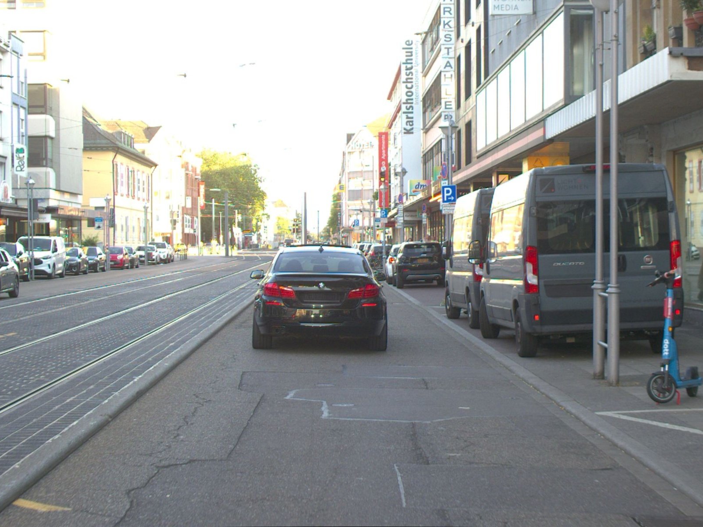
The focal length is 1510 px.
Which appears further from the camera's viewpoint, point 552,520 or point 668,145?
point 668,145

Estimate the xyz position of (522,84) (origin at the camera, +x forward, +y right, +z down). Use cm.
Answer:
(4477, 508, -530)

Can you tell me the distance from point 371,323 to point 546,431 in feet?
23.3

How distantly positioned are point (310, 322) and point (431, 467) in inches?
362

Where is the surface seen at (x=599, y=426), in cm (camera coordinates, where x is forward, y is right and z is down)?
(1312, 215, 141)

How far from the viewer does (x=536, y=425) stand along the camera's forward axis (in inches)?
523

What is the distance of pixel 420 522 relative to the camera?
8495 millimetres

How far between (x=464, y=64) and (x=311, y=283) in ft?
175

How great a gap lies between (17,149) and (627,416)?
6931 centimetres

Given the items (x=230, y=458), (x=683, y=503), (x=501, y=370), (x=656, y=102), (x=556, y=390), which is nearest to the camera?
(x=683, y=503)

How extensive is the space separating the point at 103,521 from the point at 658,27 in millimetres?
24488

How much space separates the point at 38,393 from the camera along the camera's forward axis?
1452 cm

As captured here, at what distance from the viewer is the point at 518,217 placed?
21.3 m

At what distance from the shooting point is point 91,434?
11299 mm

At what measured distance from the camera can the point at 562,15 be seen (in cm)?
4263

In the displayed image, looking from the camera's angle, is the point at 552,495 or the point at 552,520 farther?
the point at 552,495

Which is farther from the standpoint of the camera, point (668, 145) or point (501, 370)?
point (668, 145)

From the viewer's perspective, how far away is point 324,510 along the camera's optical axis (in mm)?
8847

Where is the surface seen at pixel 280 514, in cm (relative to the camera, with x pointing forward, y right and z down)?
(872, -41, 145)

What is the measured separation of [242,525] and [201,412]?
18.0ft

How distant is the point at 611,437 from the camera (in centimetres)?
1250

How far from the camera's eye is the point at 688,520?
8.92 m

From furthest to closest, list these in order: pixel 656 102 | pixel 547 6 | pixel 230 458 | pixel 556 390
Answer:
pixel 547 6, pixel 656 102, pixel 556 390, pixel 230 458
